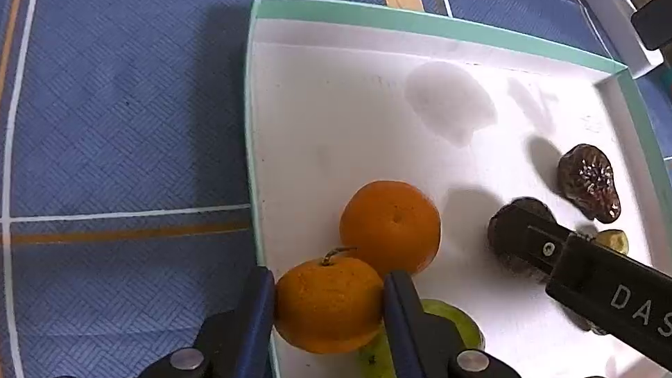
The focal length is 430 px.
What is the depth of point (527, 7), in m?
0.288
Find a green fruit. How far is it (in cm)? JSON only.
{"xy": [376, 363], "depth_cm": 13.0}
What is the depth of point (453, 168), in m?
0.204
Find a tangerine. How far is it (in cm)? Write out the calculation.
Location: (388, 225)
Edges: (352, 197), (433, 257)
Size in pixels = sqrt((433 - 352)^2 + (257 - 197)^2) = 101 px
Real size: about 3.8 cm
Depth = focal length * real size / size in pixels = 430 * 3.8 / 101 = 16.2 cm
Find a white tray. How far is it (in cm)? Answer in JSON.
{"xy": [357, 93], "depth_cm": 20.1}
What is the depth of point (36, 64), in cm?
15.5
